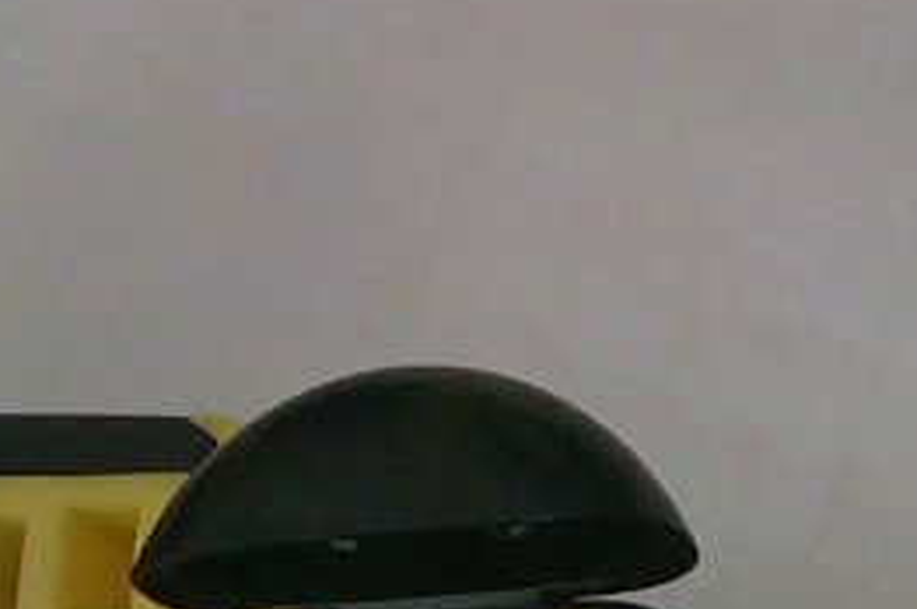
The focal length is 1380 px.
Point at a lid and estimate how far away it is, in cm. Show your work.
Position in the image: (393, 481)
Opposite edges: (175, 499), (650, 471)
Size in the image = sqrt((650 - 175)**2 + (499 - 471)**2) = 476 px
Real size ~ 3.9 cm
Distance = focal length * real size / size in the image = 1380 * 3.9 / 476 = 11.3 cm
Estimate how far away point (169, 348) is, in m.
0.324
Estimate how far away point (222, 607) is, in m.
0.112
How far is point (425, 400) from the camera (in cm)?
11.2
